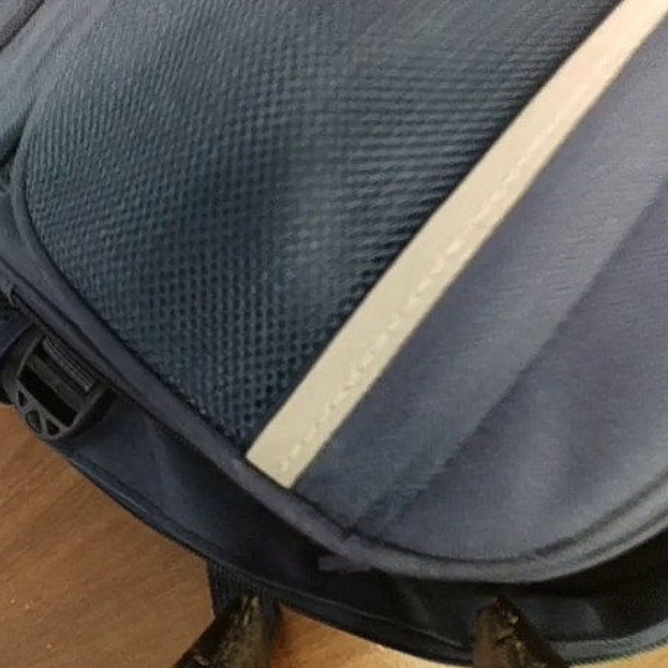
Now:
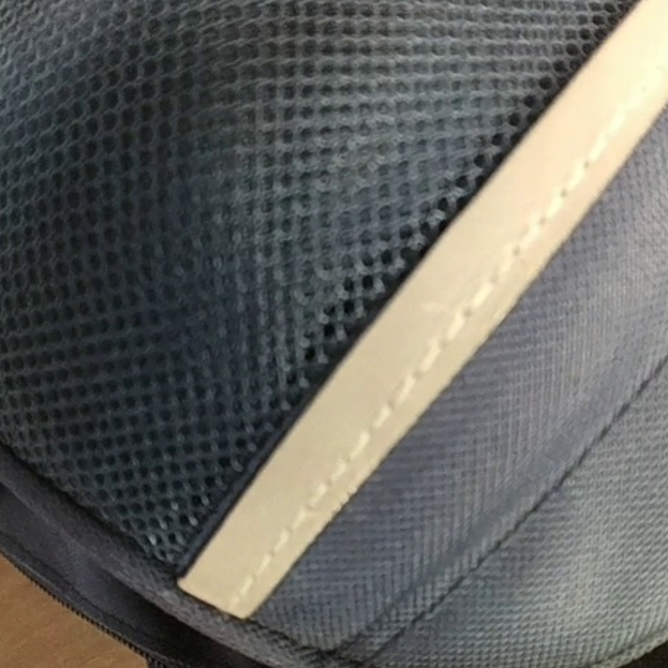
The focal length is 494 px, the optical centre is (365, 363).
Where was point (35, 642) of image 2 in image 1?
[107, 582]
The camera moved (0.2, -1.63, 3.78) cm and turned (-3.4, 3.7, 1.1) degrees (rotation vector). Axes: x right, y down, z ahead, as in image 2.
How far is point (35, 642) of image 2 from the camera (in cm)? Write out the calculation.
In image 1: (107, 582)
Lens distortion: too large to triangulate
Depth ~ 12.4 cm
